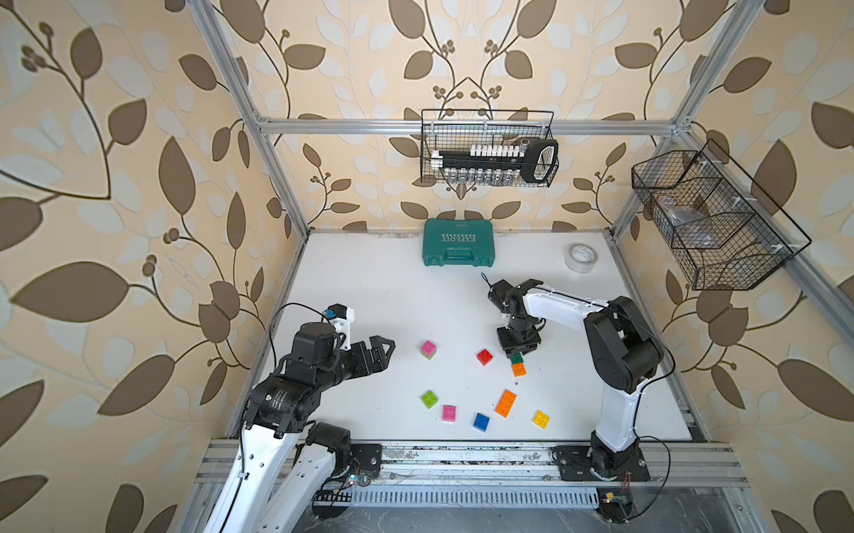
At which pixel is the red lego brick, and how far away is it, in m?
(484, 356), 0.904 m
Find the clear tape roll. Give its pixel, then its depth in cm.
(579, 257), 114.3 cm
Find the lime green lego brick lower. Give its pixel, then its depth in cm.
(429, 399), 83.7 cm
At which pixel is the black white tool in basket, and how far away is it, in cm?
(535, 160), 84.9 cm
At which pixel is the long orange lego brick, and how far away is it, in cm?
(504, 405), 83.2 cm
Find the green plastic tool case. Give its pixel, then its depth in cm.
(446, 242), 114.1 cm
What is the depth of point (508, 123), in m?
0.918
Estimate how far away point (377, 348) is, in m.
0.627
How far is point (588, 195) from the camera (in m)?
1.137
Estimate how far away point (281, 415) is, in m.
0.458
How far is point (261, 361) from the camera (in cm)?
97.0
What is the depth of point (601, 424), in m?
0.644
